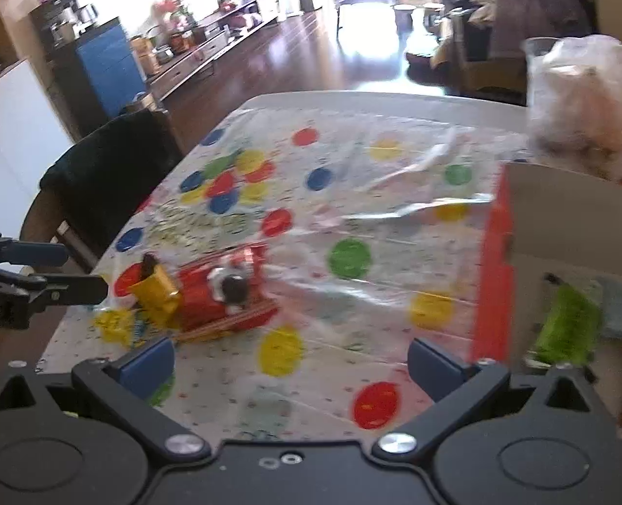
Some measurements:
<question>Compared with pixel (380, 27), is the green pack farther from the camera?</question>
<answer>No</answer>
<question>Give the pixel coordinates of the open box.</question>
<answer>(592, 236)</answer>
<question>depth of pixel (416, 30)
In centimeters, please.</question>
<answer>320.2 centimeters from the camera.</answer>
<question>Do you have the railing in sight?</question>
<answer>No</answer>
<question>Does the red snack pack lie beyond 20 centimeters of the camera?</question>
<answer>Yes</answer>
